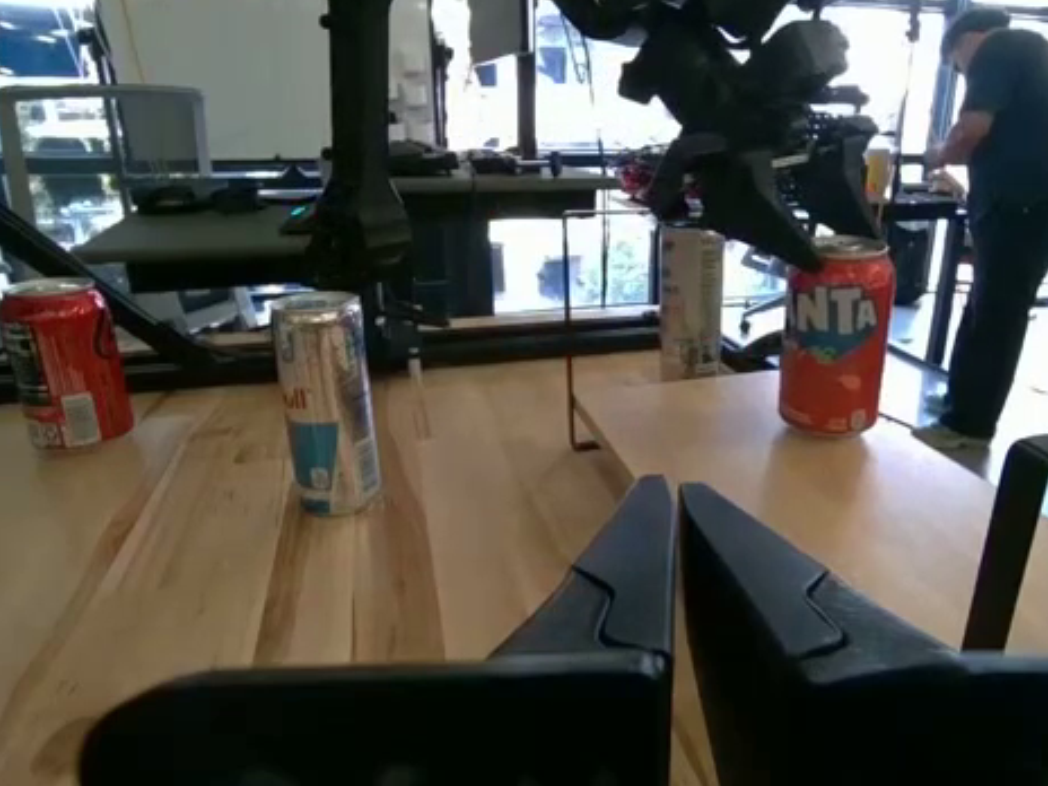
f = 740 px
**What's the real length of the red can near x=57, y=335, longest dimension?**
12.1 cm.

**From where this photo was taken, how far away is the red can near x=57, y=335?**
51.1 cm.

